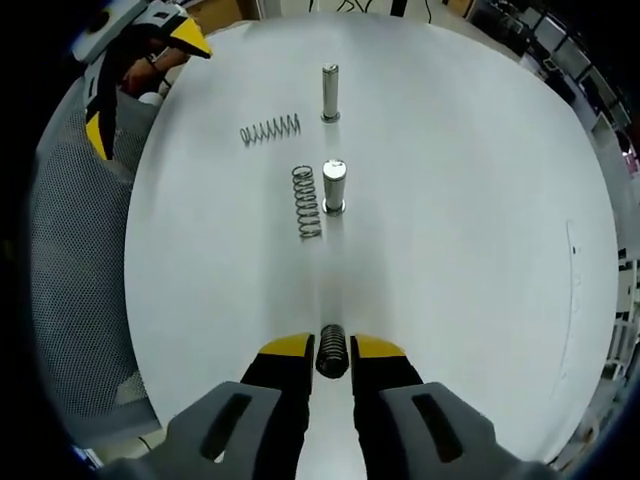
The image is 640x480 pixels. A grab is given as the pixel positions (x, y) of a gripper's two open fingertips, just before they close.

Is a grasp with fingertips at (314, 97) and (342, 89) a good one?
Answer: Yes

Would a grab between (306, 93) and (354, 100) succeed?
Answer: Yes

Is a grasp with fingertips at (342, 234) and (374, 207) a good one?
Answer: No

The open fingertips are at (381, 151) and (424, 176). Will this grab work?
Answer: No

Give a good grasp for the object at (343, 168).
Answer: [[313, 210], [352, 175]]

